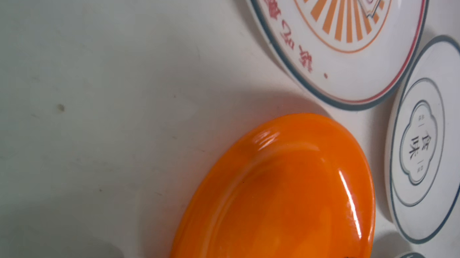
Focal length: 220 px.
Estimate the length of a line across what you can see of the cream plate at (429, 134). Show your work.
True size ≈ 18.1 cm
Edge pixels: (414, 242), (443, 36)
Size in the image = sqrt((443 - 414)^2 + (242 - 36)^2) = 208 px
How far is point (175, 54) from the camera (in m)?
0.099
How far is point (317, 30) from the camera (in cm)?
13.5
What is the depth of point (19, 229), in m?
0.079
